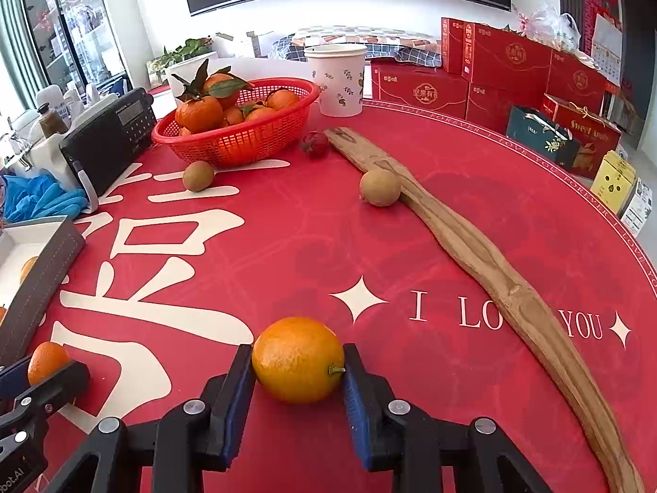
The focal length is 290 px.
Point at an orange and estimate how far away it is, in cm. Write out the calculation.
Location: (298, 355)
Edges: (265, 329), (332, 390)
Size in the image = sqrt((332 - 265)^2 + (390 - 329)^2) = 91 px
Physical size: about 3.4 cm
Distance from the camera = focal length * physical size / size in the image = 290 * 3.4 / 91 = 10.8 cm
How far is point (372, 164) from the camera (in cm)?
21.1
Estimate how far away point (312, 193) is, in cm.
21.0
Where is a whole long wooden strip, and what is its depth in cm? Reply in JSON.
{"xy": [520, 305], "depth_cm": 12.0}
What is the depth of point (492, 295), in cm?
13.1
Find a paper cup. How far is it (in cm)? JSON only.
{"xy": [337, 65], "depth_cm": 24.4}
